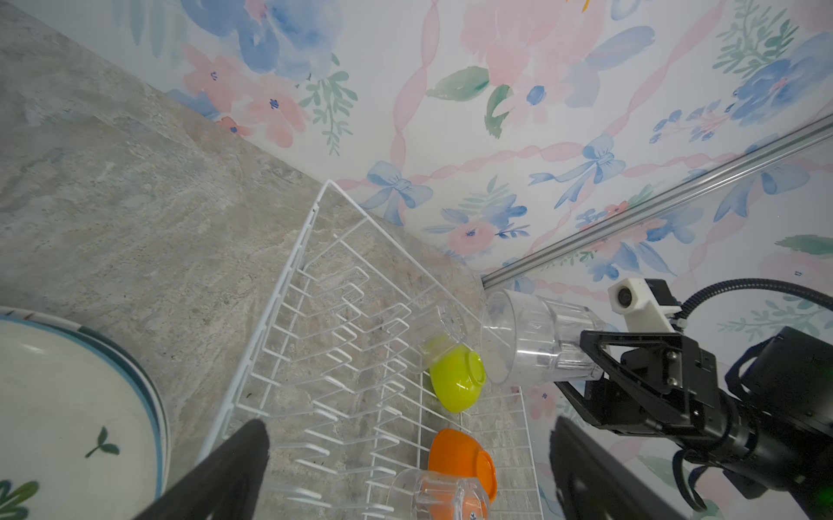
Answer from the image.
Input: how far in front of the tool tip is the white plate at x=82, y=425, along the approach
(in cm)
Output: 6.4 centimeters
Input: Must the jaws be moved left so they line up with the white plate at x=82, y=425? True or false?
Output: true
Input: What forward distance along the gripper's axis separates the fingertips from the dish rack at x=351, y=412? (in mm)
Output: 191 millimeters
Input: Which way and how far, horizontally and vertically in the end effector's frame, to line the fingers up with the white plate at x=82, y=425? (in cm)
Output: left 20.6 centimeters and down 7.8 centimeters
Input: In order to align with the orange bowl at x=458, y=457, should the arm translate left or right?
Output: right
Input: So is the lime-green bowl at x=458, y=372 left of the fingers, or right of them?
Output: right
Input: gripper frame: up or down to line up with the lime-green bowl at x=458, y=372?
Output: down
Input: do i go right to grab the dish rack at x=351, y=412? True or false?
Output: false
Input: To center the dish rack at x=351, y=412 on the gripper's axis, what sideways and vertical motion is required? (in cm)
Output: left 7.0 centimeters and down 23.0 centimeters
